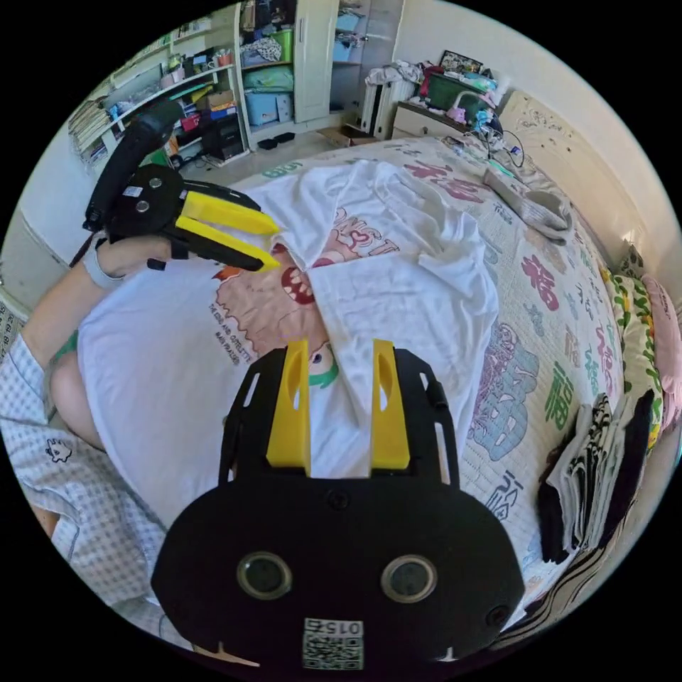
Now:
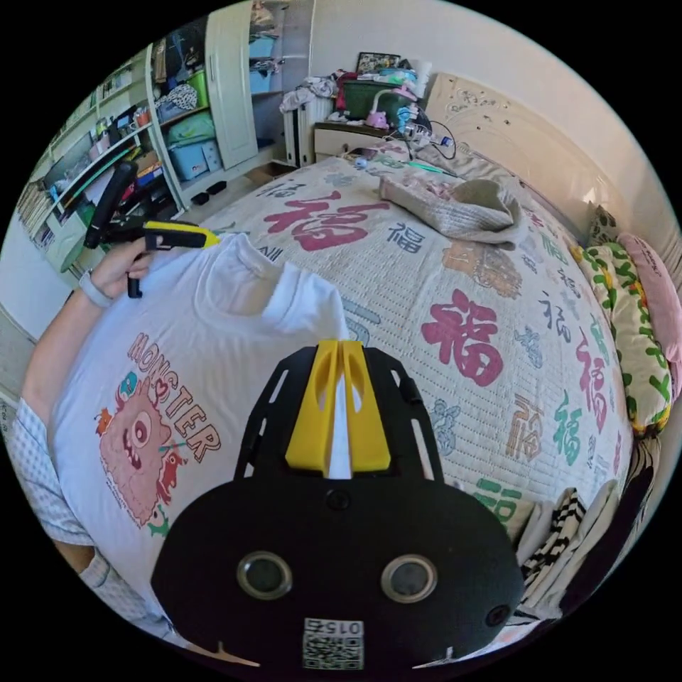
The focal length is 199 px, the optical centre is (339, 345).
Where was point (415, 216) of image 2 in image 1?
[505, 202]
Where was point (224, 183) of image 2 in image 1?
[292, 135]
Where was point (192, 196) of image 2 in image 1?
[259, 140]
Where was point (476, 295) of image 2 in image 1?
[542, 263]
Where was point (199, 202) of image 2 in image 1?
[265, 147]
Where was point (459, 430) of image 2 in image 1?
[543, 326]
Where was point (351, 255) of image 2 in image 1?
[478, 210]
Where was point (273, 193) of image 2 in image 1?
[399, 150]
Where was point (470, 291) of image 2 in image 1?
[539, 259]
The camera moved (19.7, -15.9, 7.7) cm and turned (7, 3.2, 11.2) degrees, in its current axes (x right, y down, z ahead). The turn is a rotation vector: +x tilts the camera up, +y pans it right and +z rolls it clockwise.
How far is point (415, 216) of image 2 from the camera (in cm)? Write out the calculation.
Same point in image 1: (505, 202)
Lens distortion: too large to triangulate
Estimated depth ≈ 32.8 cm
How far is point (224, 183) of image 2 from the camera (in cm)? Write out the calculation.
Same point in image 1: (292, 135)
Lens distortion: too large to triangulate
Estimated depth ≈ 123.6 cm
